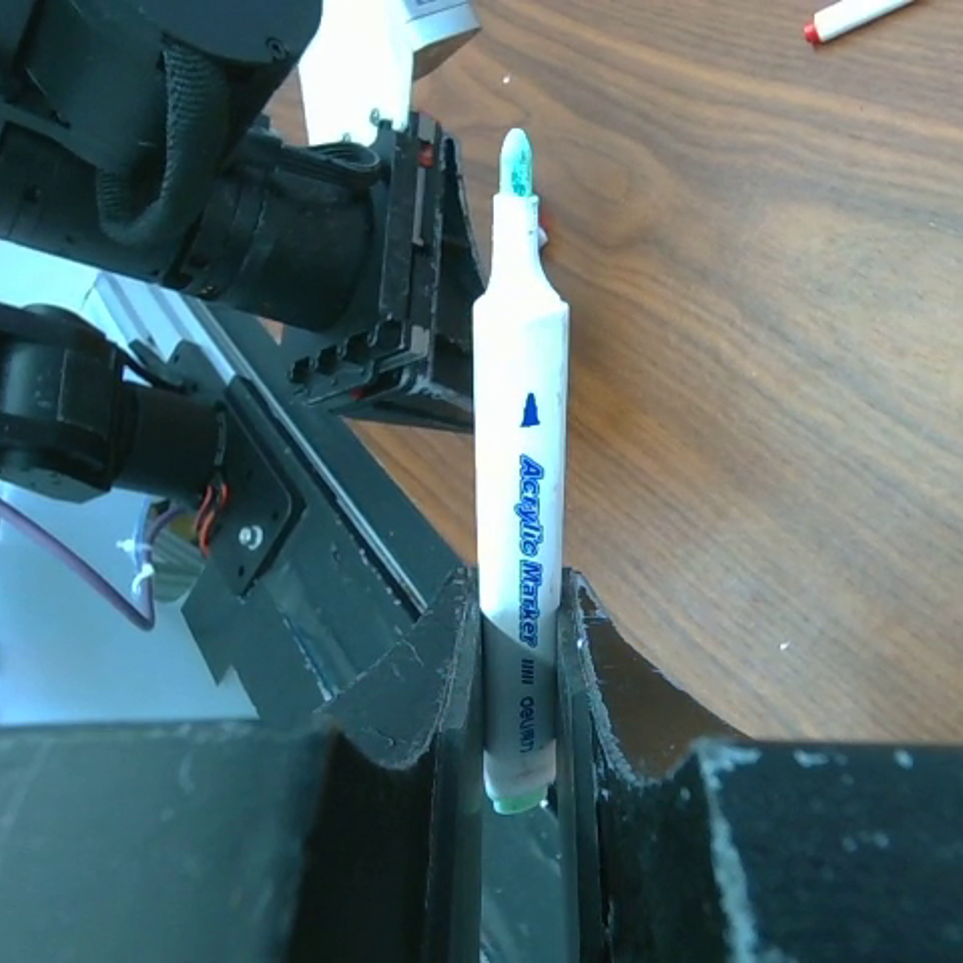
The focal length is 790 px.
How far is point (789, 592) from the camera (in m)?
0.264
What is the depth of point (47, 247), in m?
0.221
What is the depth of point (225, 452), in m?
0.474
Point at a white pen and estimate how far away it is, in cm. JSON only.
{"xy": [520, 315], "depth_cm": 10.0}
